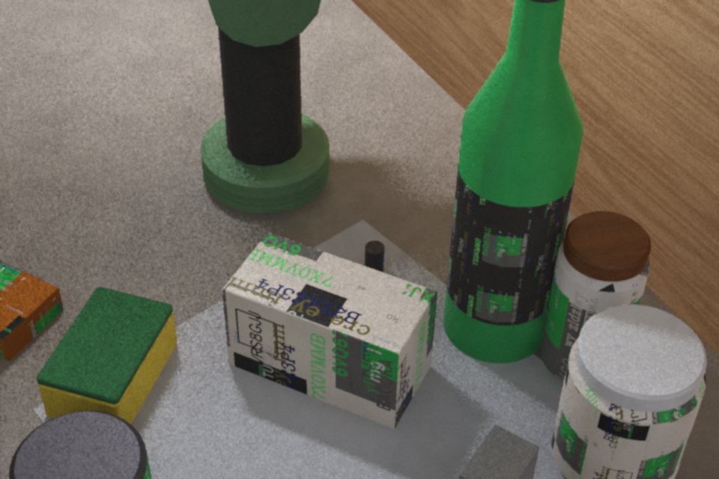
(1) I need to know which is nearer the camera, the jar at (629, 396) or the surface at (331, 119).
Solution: The jar at (629, 396), it seems.
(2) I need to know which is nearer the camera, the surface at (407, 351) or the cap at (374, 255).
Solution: The surface at (407, 351), it seems.
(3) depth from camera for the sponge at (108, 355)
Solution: The depth is 78.8 centimetres.
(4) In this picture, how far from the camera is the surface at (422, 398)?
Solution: About 81.8 centimetres from the camera.
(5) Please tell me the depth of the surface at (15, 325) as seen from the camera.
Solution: It's about 82.8 centimetres away.
